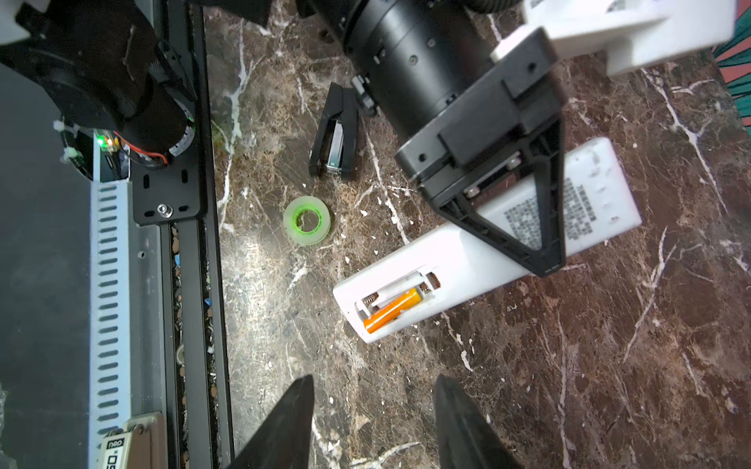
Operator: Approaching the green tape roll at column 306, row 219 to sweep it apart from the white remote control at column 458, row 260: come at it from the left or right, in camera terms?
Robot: Right.
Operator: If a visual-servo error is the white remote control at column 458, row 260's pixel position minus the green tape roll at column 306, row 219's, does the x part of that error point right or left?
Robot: Right.
